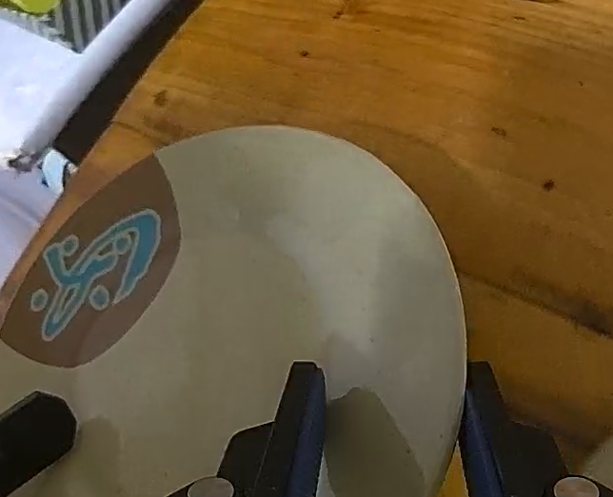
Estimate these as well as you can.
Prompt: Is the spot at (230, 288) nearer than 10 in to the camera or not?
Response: yep

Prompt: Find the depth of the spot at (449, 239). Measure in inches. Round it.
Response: Its depth is about 7 in.

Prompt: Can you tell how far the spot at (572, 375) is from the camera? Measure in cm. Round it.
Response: It's 14 cm away.

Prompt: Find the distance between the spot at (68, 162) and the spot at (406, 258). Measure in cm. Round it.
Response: My estimate is 32 cm.

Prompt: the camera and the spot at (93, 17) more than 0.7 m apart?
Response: nope

